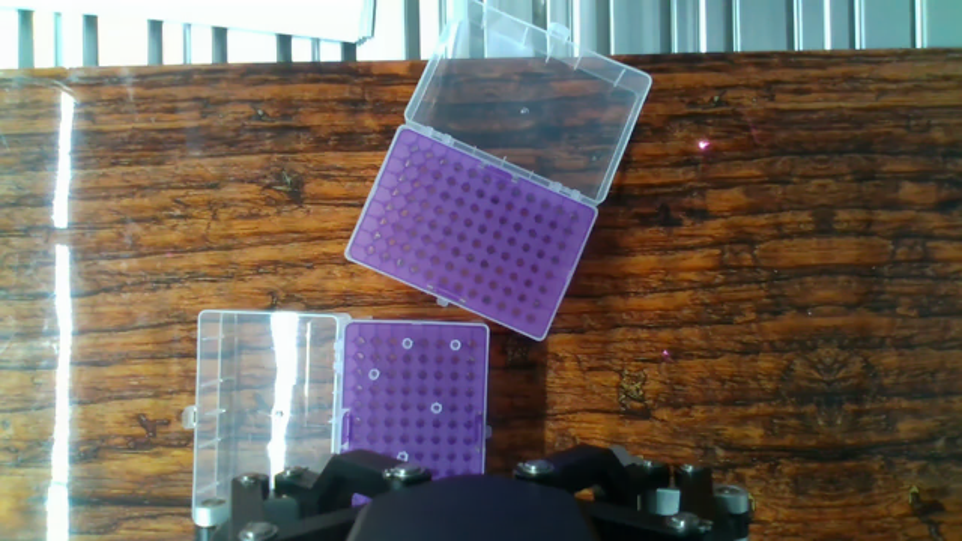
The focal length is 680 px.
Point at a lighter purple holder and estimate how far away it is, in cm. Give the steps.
Pixel: (469, 232)
Edge pixels: (371, 191), (570, 276)
Size in pixels = sqrt((570 - 371)^2 + (276 - 191)^2) = 216 px
True size ≈ 12.1 cm
Depth = focal length * true size / size in pixels = 680 * 12.1 / 216 = 38.1 cm
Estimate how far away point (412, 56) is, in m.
0.425
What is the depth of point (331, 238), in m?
0.422
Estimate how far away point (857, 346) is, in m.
0.427
